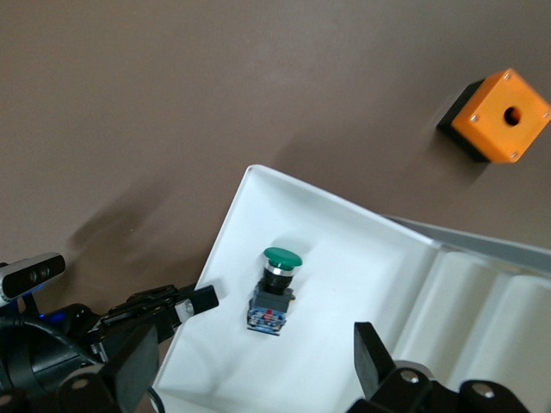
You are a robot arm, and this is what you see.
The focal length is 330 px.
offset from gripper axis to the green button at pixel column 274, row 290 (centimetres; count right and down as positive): (0.9, 3.7)
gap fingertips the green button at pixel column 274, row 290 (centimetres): 15.7
